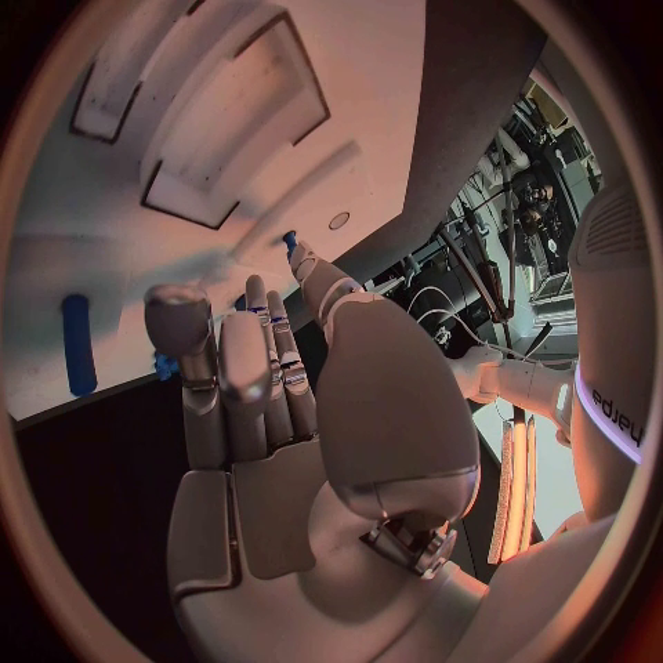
### What distance separates point (x=264, y=264) from the camera?
A: 16 centimetres
B: 7 centimetres
A

### Checking: how far is point (x=178, y=265) from my camera right now?
A: 16 centimetres
B: 10 centimetres
B

### which is nearer, point (x=195, y=261) or point (x=435, y=159)
A: point (x=195, y=261)
B: point (x=435, y=159)
A

